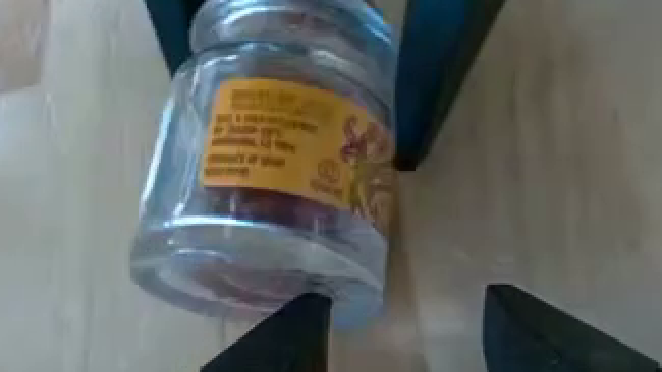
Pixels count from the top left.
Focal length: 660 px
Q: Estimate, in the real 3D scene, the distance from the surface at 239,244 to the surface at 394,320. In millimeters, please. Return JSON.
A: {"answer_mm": 39}
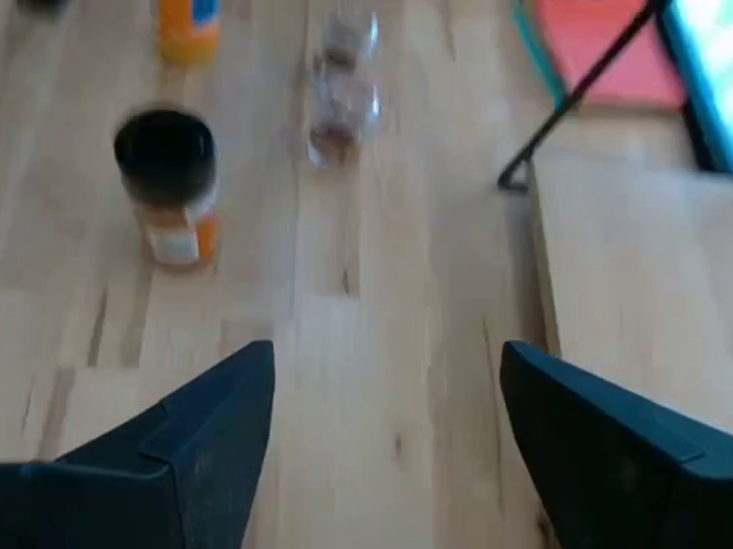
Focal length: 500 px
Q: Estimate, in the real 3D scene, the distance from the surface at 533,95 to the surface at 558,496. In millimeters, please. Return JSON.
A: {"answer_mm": 427}
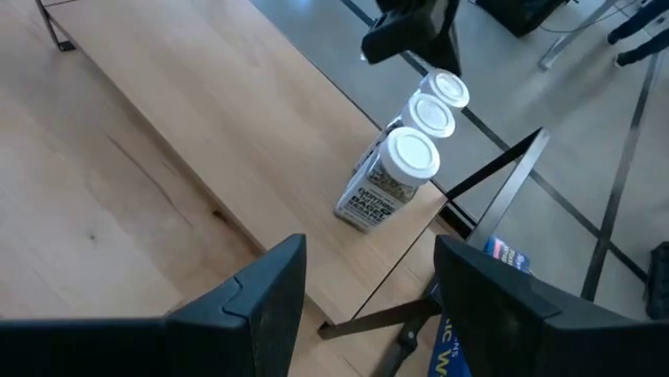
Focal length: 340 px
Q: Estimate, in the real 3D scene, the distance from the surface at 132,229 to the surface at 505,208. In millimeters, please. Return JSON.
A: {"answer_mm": 302}
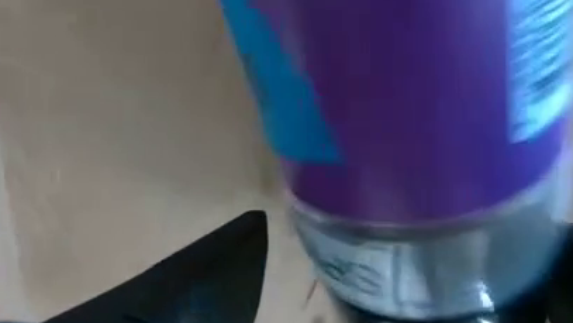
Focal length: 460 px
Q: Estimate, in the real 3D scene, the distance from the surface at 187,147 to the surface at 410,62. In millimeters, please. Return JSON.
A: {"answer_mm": 68}
